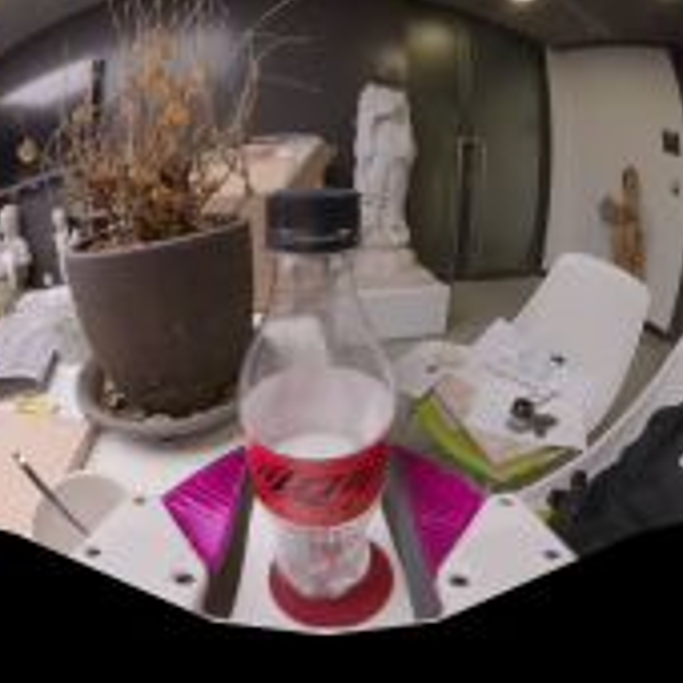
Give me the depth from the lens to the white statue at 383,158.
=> 180.9 centimetres
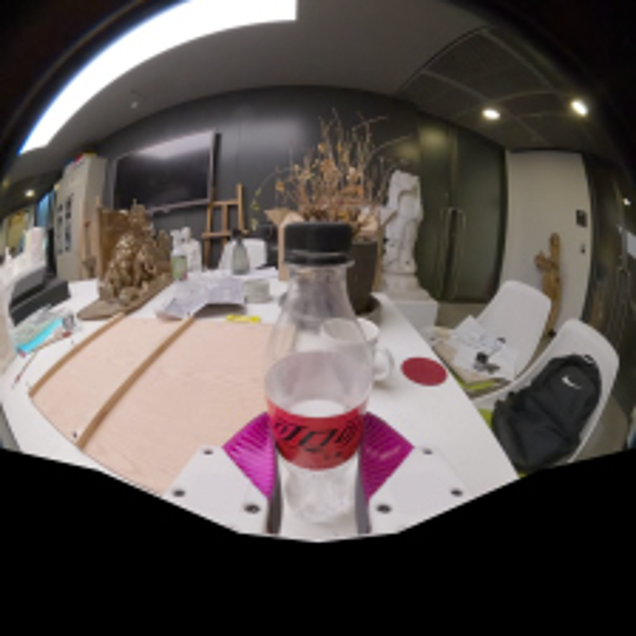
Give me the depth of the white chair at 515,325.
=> 95.0 centimetres
